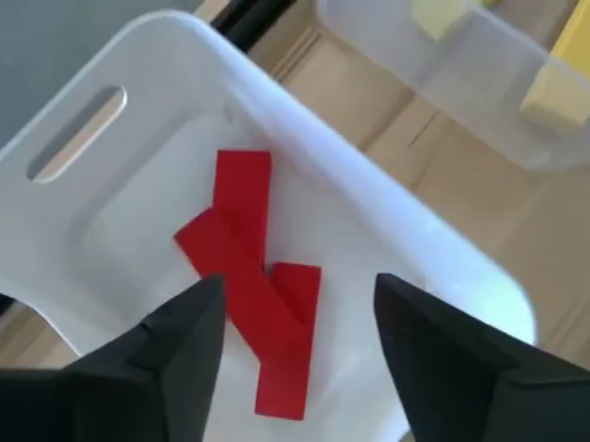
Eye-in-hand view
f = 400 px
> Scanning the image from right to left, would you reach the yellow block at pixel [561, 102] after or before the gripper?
before
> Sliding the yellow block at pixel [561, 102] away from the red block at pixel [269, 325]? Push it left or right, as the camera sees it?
right
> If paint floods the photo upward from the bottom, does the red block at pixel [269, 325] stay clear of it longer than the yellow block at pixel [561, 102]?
no
